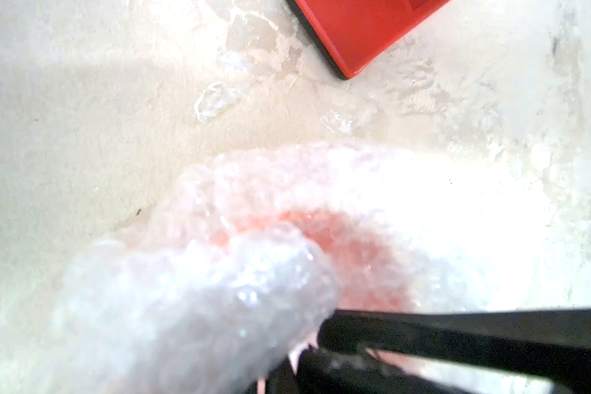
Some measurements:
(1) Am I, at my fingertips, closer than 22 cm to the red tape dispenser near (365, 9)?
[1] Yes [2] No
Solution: 1
